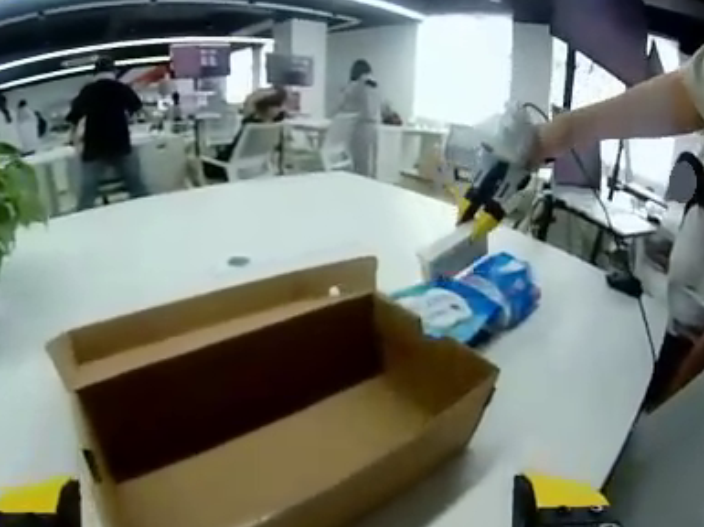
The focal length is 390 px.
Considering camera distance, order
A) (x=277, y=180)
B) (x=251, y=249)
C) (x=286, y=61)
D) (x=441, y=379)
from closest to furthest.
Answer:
(x=441, y=379) < (x=251, y=249) < (x=277, y=180) < (x=286, y=61)

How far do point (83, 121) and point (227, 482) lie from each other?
2.76 m

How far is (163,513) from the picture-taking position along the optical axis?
21.6 centimetres

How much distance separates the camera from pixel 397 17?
5.28m

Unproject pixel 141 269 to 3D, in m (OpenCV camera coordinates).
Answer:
(-0.350, 0.003, 0.581)

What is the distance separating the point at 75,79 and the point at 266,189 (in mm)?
6153

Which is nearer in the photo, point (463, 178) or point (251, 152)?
point (251, 152)

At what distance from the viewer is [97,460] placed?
18.7 centimetres

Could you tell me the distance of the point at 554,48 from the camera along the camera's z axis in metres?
3.95

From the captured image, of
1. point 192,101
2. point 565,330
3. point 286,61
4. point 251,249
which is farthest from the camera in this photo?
point 286,61

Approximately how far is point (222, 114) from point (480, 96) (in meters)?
3.53

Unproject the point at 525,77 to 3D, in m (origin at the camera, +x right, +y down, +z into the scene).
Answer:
(2.367, -2.506, 4.375)

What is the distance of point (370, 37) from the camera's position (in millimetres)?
5803

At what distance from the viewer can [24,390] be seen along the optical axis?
29.3cm

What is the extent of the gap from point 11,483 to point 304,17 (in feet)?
22.34

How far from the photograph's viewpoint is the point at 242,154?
8.610ft

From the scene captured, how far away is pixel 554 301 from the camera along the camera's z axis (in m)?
0.61

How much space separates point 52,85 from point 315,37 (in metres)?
4.41

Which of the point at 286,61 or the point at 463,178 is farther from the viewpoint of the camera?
the point at 463,178

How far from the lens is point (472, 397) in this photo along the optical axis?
0.866 feet

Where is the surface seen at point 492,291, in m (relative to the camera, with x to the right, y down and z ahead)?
(0.198, 0.035, 0.518)

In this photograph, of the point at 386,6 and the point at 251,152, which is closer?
the point at 251,152

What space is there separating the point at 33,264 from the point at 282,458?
657 mm
